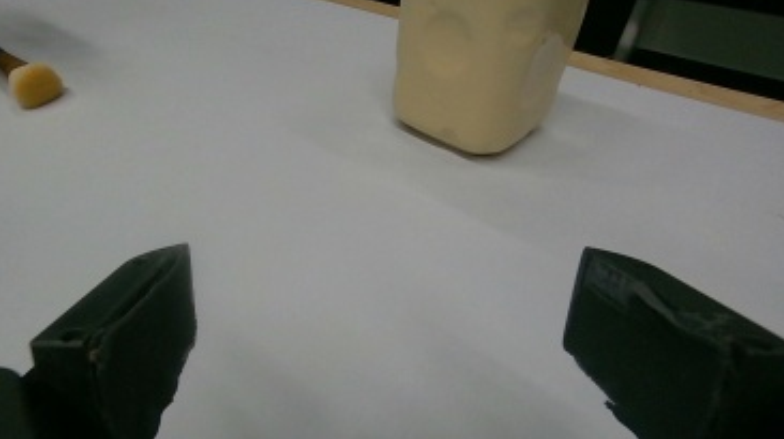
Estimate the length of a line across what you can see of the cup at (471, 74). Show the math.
Physical size ≈ 9.4 cm
Opposite edges: (395, 74), (560, 74)
Size in pixels = 560 - 395 = 165 px
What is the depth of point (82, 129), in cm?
30.3
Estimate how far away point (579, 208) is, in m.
0.245
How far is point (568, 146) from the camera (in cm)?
29.0
